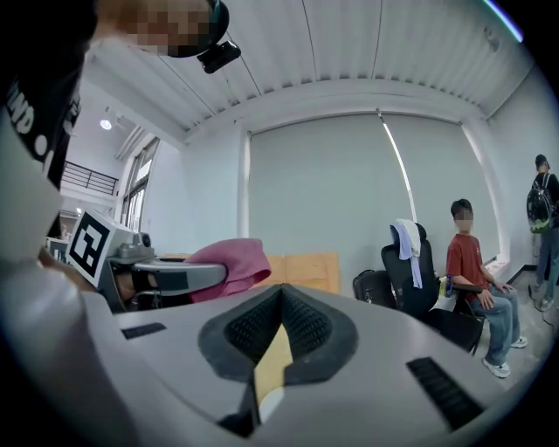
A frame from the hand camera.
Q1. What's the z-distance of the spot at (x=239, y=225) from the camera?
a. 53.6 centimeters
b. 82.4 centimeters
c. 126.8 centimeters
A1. c

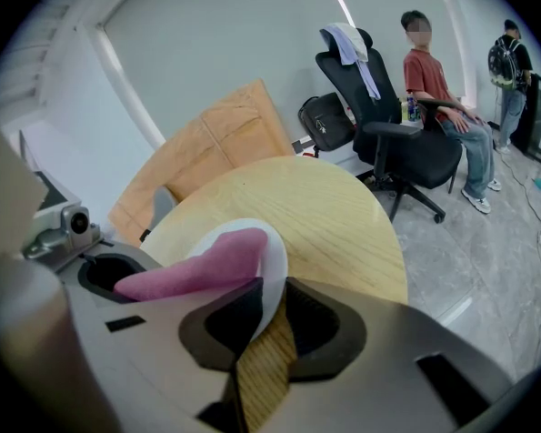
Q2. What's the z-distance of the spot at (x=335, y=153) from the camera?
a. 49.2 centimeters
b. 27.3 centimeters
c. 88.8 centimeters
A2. c

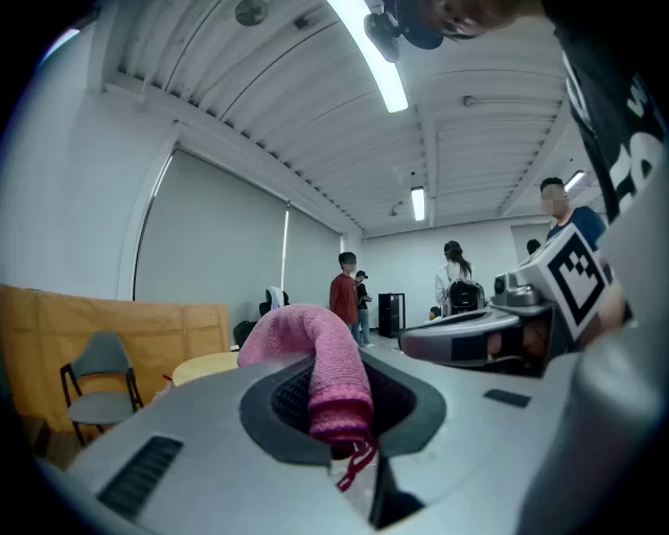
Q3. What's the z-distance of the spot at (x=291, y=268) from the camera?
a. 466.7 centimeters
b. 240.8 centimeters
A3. b

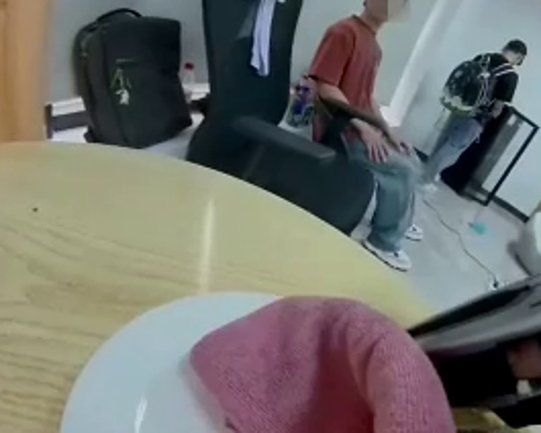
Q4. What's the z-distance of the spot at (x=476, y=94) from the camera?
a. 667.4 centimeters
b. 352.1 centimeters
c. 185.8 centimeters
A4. c

